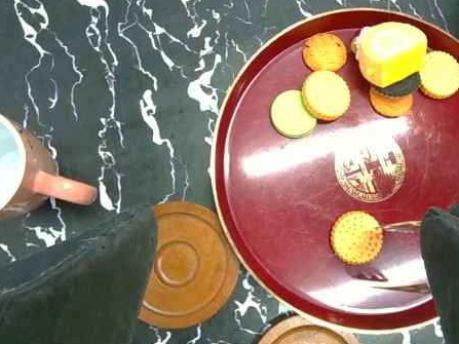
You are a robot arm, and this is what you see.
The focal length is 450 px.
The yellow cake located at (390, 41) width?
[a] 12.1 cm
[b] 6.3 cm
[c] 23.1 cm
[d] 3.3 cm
b
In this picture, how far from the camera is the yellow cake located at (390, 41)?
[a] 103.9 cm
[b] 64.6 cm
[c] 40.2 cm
c
